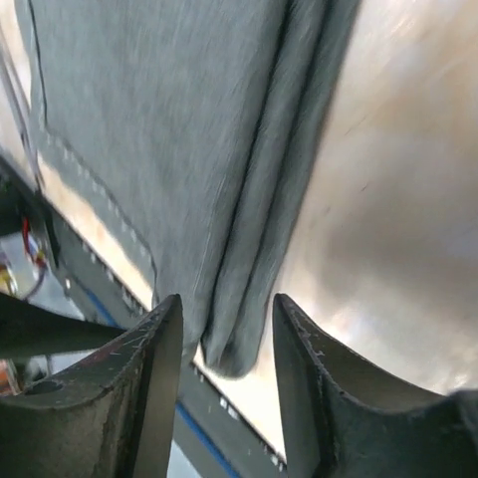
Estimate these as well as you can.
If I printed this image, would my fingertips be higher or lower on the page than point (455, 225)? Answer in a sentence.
The fingertips are lower in the image.
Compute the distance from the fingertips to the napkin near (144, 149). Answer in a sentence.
It's 112 millimeters.
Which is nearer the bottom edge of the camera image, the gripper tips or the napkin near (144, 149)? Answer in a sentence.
The gripper tips are nearer the bottom of the camera image than the napkin near (144, 149).
